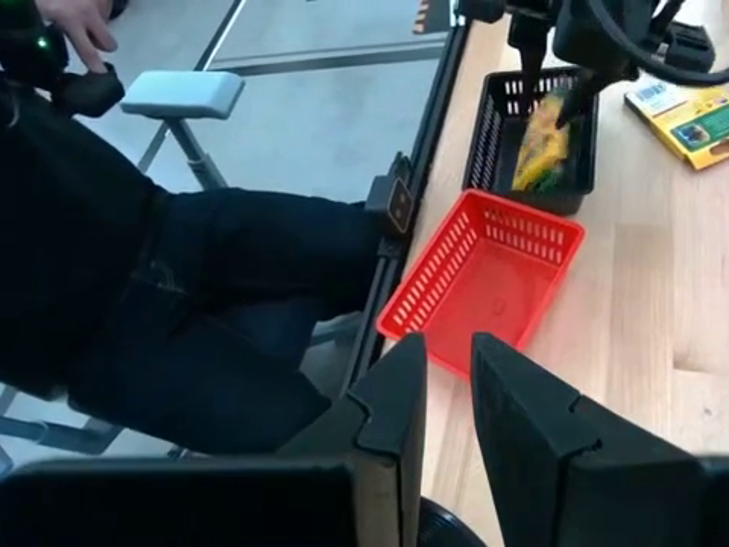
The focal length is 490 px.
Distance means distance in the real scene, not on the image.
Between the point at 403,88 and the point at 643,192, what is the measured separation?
5.301 ft

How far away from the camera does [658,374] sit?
0.355m

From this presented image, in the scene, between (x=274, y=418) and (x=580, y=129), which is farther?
(x=274, y=418)

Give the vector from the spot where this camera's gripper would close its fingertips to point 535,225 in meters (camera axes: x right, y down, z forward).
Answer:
(0.125, -0.058, 0.298)

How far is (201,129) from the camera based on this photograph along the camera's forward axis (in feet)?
7.393

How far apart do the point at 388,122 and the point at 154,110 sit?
1.117 m

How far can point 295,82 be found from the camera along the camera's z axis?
2.180 meters

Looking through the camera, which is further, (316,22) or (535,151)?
(316,22)

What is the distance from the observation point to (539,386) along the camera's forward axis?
2.96 inches

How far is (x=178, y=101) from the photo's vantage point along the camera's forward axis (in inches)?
33.00

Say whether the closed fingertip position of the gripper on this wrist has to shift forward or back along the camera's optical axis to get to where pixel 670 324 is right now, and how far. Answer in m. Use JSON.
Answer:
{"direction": "forward", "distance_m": 0.261}

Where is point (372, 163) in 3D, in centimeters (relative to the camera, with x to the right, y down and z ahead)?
(3.4, -39.6, 177.3)

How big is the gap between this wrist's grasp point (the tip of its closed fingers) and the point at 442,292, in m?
0.341

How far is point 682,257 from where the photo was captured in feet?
1.279

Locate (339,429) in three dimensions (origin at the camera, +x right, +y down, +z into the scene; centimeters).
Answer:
(-0.3, 2.0, 6.5)

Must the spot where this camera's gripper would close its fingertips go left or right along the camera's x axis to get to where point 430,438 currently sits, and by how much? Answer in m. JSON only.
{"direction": "right", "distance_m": 0.035}

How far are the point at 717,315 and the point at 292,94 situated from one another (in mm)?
2038

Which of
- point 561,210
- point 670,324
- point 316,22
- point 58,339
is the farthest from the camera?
point 316,22

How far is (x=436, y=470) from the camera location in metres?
0.383

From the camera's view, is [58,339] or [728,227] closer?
[728,227]

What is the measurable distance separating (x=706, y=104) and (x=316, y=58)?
2015 millimetres

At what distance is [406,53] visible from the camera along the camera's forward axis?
78.95 inches

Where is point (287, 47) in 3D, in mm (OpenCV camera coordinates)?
(-355, -1061, 2337)

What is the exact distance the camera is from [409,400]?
0.072m

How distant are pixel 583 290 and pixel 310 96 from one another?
189.3 centimetres

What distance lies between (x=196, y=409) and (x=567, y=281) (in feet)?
1.936

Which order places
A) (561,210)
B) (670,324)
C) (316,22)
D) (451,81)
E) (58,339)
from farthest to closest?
(316,22)
(58,339)
(451,81)
(561,210)
(670,324)
